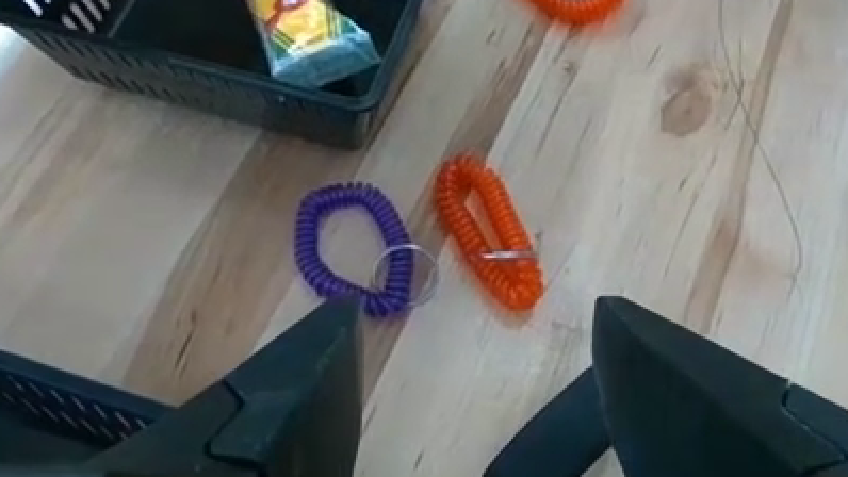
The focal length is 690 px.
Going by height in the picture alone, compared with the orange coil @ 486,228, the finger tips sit lower.
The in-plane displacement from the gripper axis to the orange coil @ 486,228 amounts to 2 centimetres right and 4 centimetres down.
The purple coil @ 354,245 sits 15 centimetres from the gripper's fingertips.
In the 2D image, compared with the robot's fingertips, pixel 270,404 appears lower.
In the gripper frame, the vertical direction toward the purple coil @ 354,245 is down.
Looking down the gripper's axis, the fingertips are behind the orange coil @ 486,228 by 14 centimetres.
